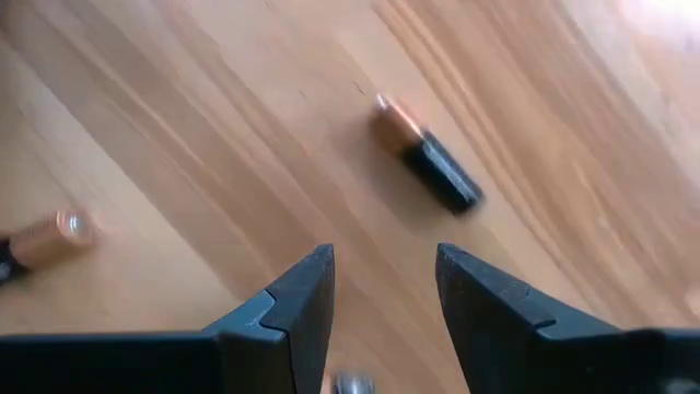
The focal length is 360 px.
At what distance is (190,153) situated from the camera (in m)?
0.125

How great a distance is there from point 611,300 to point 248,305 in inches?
5.67

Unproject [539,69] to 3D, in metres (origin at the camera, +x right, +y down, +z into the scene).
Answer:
(0.070, -0.049, 0.134)

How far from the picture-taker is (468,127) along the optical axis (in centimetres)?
13.3

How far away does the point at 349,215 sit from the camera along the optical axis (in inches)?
5.15

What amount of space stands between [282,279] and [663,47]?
167 mm

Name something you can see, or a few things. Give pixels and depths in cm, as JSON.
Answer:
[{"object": "copper-and-black battery", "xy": [428, 166], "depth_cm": 12.4}]

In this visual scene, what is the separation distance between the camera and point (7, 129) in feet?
0.393

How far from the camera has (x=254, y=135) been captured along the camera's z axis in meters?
0.127

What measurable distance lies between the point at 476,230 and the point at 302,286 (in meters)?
0.083

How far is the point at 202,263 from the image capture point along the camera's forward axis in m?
0.127

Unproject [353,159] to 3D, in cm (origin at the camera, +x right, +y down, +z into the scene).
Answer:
(-0.1, -1.4, 13.0)

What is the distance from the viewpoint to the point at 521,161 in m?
0.135

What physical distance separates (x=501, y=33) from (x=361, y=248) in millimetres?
96

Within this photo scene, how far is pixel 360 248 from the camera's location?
13.2cm
